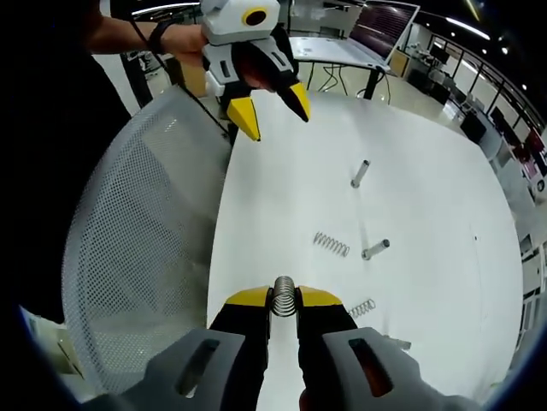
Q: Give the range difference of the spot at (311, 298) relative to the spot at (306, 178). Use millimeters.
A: I'd say -209 mm.
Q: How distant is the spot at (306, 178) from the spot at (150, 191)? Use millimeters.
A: I get 249 mm.
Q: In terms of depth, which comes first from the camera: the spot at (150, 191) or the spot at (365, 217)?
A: The spot at (150, 191) is nearer the lens.
